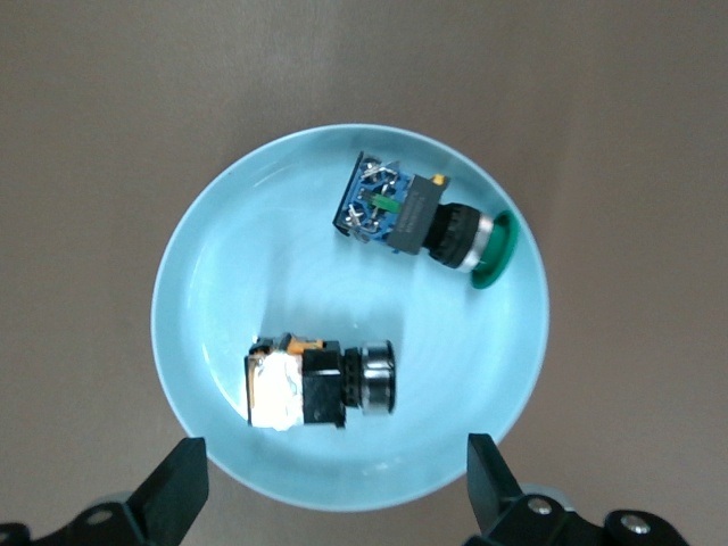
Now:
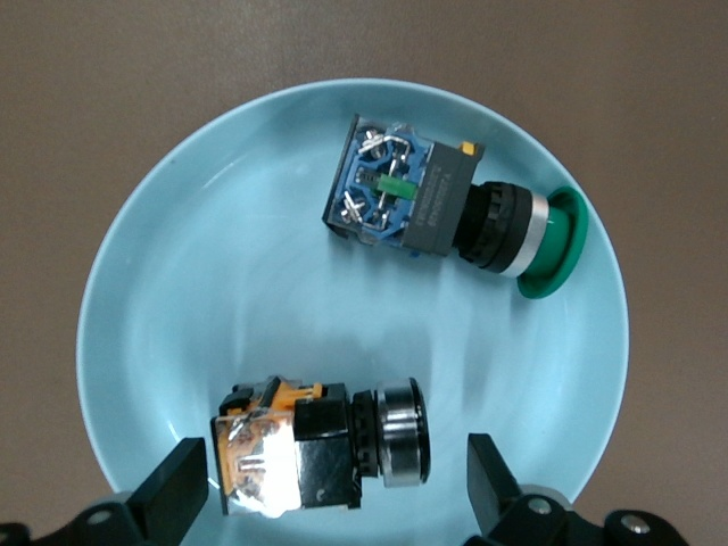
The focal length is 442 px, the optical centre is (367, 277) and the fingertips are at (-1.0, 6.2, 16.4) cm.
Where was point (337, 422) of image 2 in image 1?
[333, 365]
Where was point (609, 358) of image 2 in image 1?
[532, 335]
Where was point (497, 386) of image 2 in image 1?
[451, 350]
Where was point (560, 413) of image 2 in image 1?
[495, 374]
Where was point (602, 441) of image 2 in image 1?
[524, 397]
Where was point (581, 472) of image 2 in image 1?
[507, 419]
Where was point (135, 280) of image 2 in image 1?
[194, 255]
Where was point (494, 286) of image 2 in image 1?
[453, 277]
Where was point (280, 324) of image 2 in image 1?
[295, 294]
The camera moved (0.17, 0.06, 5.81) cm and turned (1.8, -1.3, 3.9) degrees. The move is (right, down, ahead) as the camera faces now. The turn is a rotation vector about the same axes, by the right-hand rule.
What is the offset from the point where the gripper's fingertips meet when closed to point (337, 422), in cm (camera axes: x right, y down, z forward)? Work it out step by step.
Match in image 1: (333, 365)
Lens distortion: small
Corrected for the turn = (333, 365) rotated by (-1.8, 1.3, -3.9) degrees = (349, 381)
Disparity in y = 381 - 422 = -41 px
Pixels from centre = 381 - 277 = 104 px
Depth = (focal length · move down - pixels from centre · move ahead) / disparity = (442 · 0.06 - 104 · 5.81) / (-41) = (26.52 - 604.24) / (-41) = -577.72 / (-41) = 14.1 cm
Right of the camera = (x - centre x) · depth / focal length = (337 - 367) · 14.1 / 442 = -1.0 cm
Down from the camera = (y - centre y) · depth / focal length = (422 - 277) · 14.1 / 442 = 4.6 cm
Offset = (right, down, depth) - fingertips = (-1.0, 4.6, 14.1) - (-1.0, 6.2, 16.4) = (0.0, -1.6, -2.3) cm
Between the fingers? no
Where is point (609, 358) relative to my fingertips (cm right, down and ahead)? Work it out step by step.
Match in image 1: (532, 335)
Lens distortion: small
Corrected for the turn = (532, 335) rotated by (-1.8, 1.3, -3.9) degrees = (548, 338)
Disparity in x = 548 - 609 = -61 px
Pixels from centre = 548 - 367 = 181 px
Depth = (focal length · move right - pixels from centre · move ahead) / disparity = (442 · 0.17 - 181 · 5.81) / (-61) = (75.14 - 1051.61) / (-61) = -976.47 / (-61) = 16.0 cm
Right of the camera = (x - centre x) · depth / focal length = (609 - 367) · 16.0 / 442 = 8.8 cm
Down from the camera = (y - centre y) · depth / focal length = (358 - 277) · 16.0 / 442 = 2.9 cm
Offset = (right, down, depth) - fingertips = (8.8, 2.9, 16.0) - (-1.0, 6.2, 16.4) = (9.8, -3.3, -0.4) cm
Between the fingers? no
